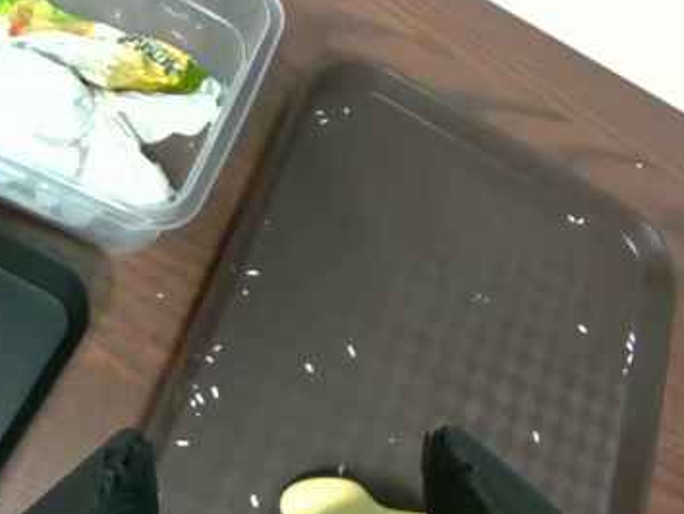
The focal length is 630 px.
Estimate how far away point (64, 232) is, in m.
0.330
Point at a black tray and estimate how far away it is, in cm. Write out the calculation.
Position in the image: (441, 292)
Endpoints: (411, 84), (411, 507)
Size in pixels = 507 - 84 = 423 px
True size ≈ 26.2 cm
Distance from the camera = focal length * true size / size in pixels = 630 * 26.2 / 423 = 39.0 cm
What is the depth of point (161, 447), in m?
0.315
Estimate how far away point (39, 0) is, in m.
0.336
